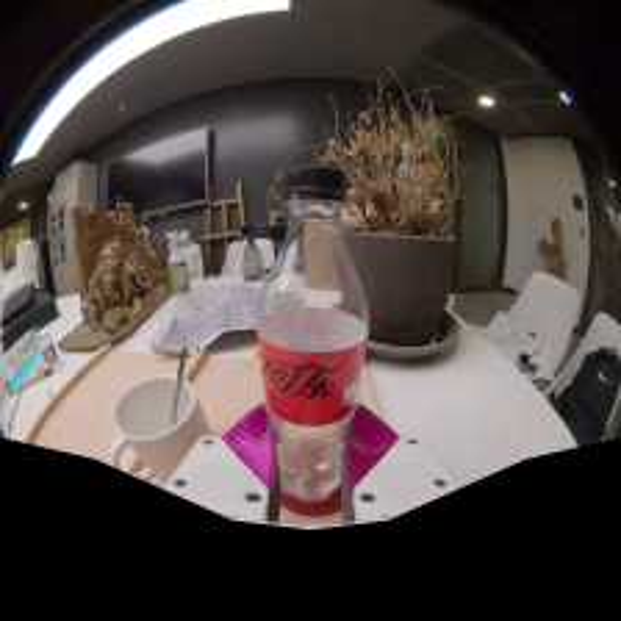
how far away is the surface at column 261, row 214 from the camera in this shot
In feet, please.
7 ft
Quick one: the surface at column 500, row 303 nearer the lens than the surface at column 198, row 228? Answer yes or no.
No
Range to the surface at column 267, row 126, in feet?
6 ft
what is distance between the surface at column 386, row 228 and the surface at column 261, row 214
In feet, please.
7 ft
Between the surface at column 306, row 306 and the surface at column 386, row 228, which is further from where the shot was taken?
The surface at column 386, row 228
the surface at column 212, row 483 further than 0.5 ft from cam
Answer yes or no.
No
